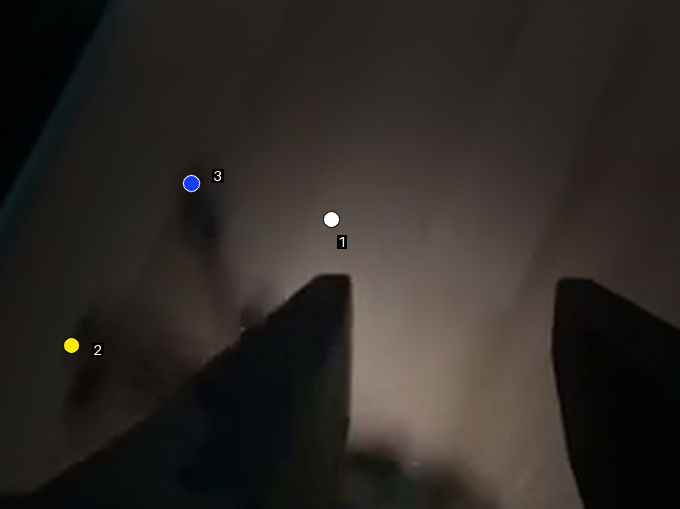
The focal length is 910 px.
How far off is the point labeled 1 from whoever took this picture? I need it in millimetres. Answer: 362
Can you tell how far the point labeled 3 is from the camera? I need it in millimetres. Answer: 356
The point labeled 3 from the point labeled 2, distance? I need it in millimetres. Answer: 75
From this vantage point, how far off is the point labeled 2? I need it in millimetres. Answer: 338
